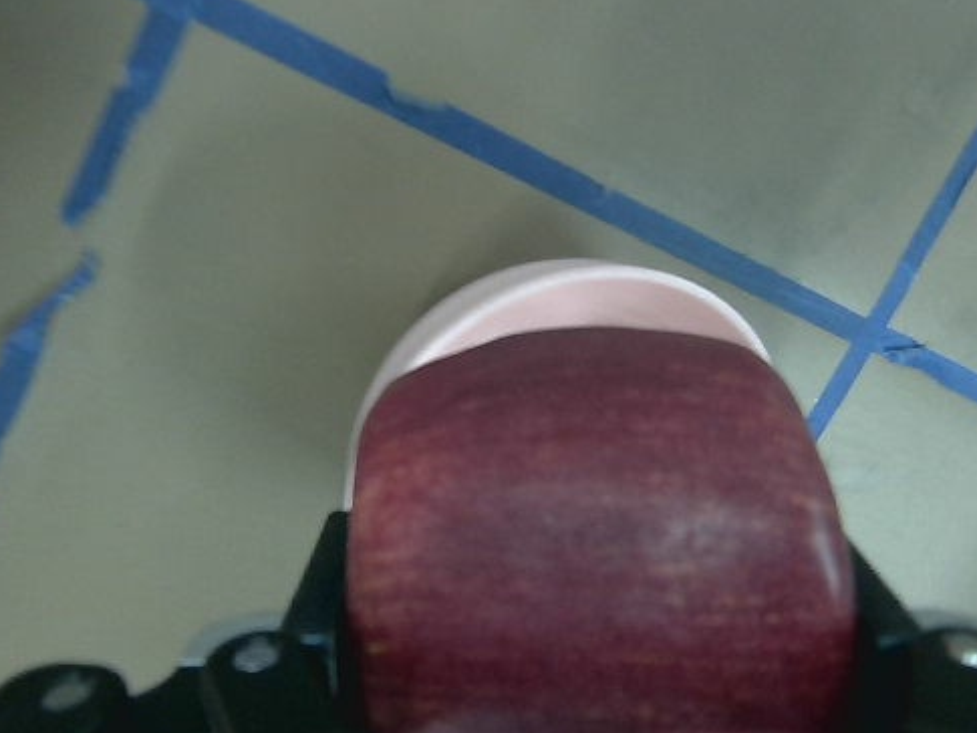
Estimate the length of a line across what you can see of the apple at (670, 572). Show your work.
True span ≈ 6.7 cm
Opposite edges: (347, 572), (851, 572)
Span in the image = 851 - 347 = 504 px
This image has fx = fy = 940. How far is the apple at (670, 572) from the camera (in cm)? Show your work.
Distance from the camera = focal length × true span / span in the image = 940 × 6.7 / 504 = 12.5 cm
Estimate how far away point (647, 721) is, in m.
0.119
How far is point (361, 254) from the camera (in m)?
0.260
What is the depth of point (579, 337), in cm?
16.7
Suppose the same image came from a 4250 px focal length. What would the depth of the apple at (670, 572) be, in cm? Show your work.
Distance from the camera = focal length × true span / span in the image = 4250 × 6.7 / 504 = 56.5 cm
